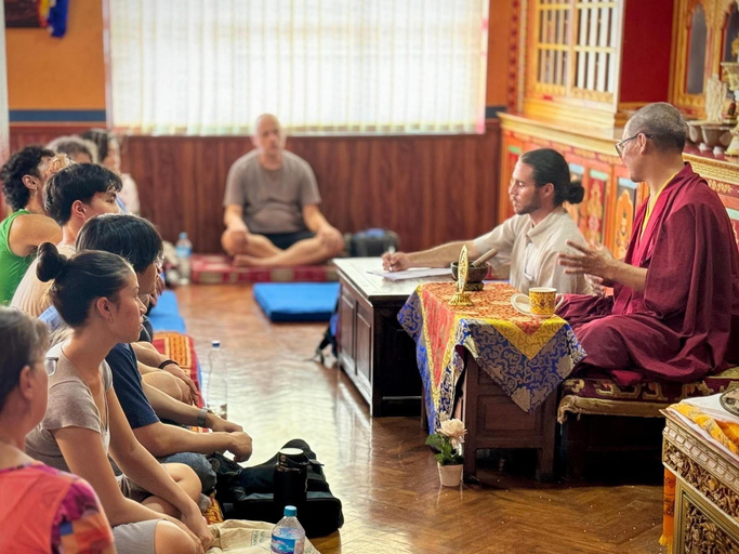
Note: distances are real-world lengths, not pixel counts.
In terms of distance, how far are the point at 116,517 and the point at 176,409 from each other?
0.82 m

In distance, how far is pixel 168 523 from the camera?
2648mm

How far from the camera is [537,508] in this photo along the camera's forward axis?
12.6 ft

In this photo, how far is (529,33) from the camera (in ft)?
27.1

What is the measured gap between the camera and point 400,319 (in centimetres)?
452

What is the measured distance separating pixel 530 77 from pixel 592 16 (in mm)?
1259

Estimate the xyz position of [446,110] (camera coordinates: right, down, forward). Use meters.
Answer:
(0.58, -1.26, 8.49)

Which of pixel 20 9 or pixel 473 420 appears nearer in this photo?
pixel 473 420

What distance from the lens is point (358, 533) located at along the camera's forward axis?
3.61 m

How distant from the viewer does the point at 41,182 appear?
13.9 ft

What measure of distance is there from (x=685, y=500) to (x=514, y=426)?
90cm

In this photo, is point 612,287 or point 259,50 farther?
point 259,50

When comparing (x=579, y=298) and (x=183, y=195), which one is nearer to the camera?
(x=579, y=298)

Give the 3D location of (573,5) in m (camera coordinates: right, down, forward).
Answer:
(1.34, -1.77, 7.31)

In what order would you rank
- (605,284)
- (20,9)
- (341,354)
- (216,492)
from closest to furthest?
(216,492) → (605,284) → (341,354) → (20,9)

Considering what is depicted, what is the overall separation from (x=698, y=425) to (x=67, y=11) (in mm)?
6089

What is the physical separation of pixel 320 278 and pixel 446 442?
3.80m

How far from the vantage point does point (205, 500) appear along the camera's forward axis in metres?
3.28

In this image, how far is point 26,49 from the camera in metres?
7.90

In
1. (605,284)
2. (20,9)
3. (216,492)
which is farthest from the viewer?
(20,9)

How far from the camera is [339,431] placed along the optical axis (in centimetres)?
465

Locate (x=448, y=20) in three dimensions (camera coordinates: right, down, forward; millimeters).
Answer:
(589, -1916, 8342)

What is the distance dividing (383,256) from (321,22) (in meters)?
3.65
